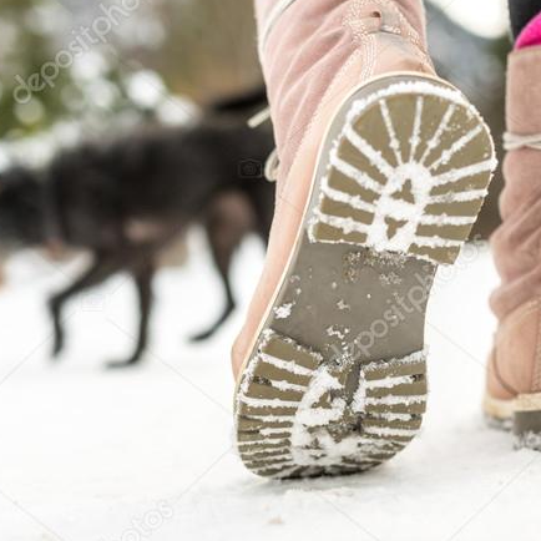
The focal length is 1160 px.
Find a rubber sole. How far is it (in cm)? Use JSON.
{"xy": [362, 281], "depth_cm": 65.4}
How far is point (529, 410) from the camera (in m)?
0.768
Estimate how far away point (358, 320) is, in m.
0.662
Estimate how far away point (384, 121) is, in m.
0.597
